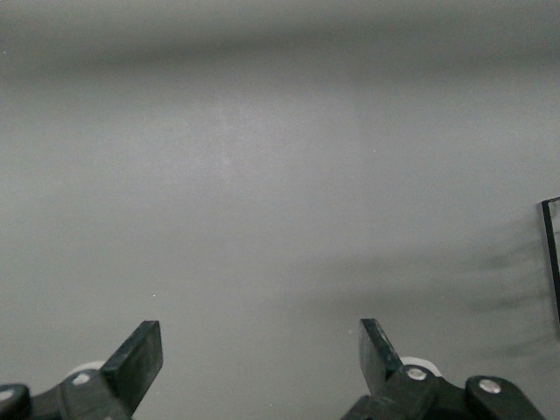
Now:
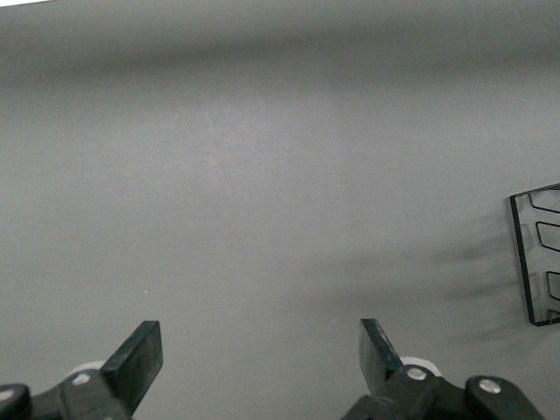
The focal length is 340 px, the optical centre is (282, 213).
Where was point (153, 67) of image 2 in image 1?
[165, 62]
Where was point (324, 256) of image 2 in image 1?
[341, 262]
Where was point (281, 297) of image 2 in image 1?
[295, 305]
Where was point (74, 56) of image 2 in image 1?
[84, 50]
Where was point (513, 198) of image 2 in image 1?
[545, 203]
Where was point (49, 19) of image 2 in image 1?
[59, 12]
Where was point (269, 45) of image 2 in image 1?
[286, 38]
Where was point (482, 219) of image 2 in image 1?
[511, 225]
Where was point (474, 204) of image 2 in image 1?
[503, 209]
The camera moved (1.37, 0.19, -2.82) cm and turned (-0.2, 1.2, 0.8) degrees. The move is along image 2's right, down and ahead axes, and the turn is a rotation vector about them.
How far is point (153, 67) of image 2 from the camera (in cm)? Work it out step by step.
In image 1: (165, 62)
Lens distortion: small
Without the rotation = (165, 62) rotated by (0.2, -1.2, -0.8) degrees = (155, 61)
Parallax in y = 61 - 67 = -6 px, too small to triangulate
Estimated depth ≈ 55.5 cm
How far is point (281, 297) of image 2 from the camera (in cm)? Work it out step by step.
In image 1: (295, 305)
Lens distortion: small
Without the rotation = (295, 305) rotated by (0.2, -1.2, -0.8) degrees = (289, 304)
Parallax in x = 289 - 281 = 8 px, too small to triangulate
Estimated depth ≈ 58.0 cm
